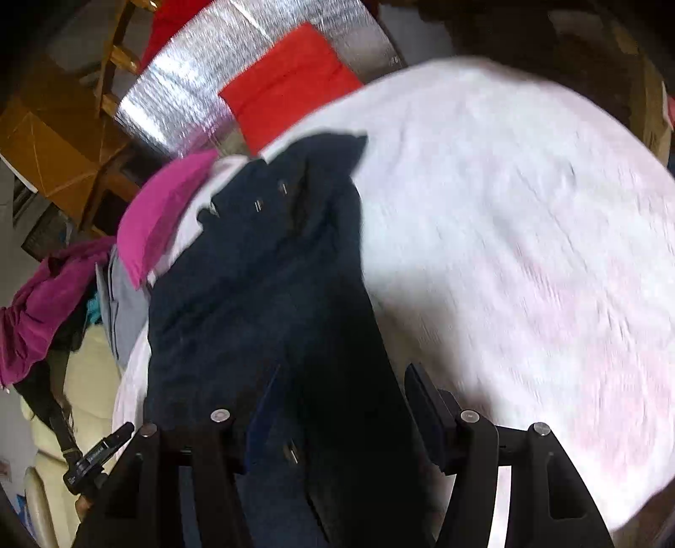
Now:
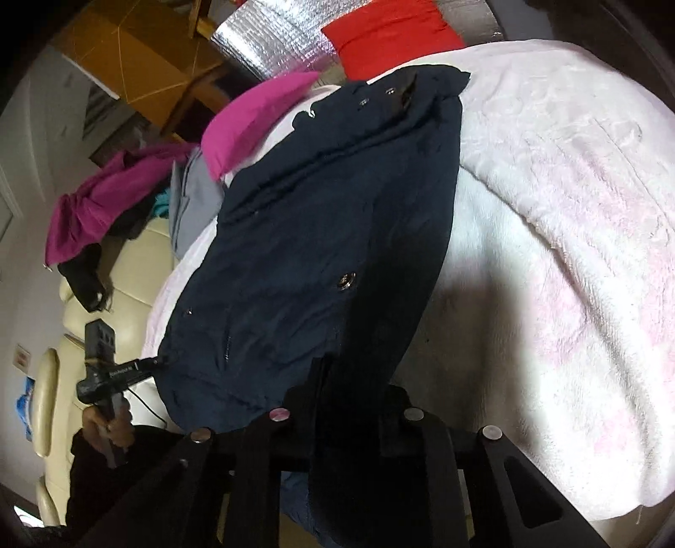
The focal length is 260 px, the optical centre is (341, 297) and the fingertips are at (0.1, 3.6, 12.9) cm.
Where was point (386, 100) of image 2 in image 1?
[279, 206]
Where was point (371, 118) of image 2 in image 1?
[267, 236]
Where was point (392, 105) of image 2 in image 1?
[285, 218]
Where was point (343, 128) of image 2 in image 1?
[241, 249]
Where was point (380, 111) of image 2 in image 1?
[275, 226]
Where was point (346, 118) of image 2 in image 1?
[243, 233]
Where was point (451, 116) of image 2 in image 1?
[349, 224]
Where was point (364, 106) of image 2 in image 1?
[259, 213]
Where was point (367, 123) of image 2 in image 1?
[263, 242]
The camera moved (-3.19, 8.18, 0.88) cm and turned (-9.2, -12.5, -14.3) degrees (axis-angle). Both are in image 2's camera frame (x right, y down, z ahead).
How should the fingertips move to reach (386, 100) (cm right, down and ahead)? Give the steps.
Match in image 1: (279, 206)
Lens distortion: too large to triangulate
Depth ≈ 20.7 cm
Right of the camera ≈ 4.6 cm
Down from the camera ≈ -20.3 cm
From the fingertips = (right, down, depth) - fingertips = (4.6, -20.3, 20.7) - (0.1, 3.6, 12.9) = (4.5, -23.9, 7.8) cm
Is that point where the fingertips would close? no
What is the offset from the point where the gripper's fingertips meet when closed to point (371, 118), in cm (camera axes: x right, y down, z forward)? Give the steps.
Match in image 1: (267, 236)
Lens distortion: too large to triangulate
Depth ≈ 20.7 cm
Right of the camera ≈ 2.9 cm
Down from the camera ≈ -17.3 cm
From the fingertips = (right, down, depth) - fingertips = (2.9, -17.3, 20.7) - (0.1, 3.6, 12.9) = (2.8, -20.9, 7.8) cm
Is that point where the fingertips would close? no
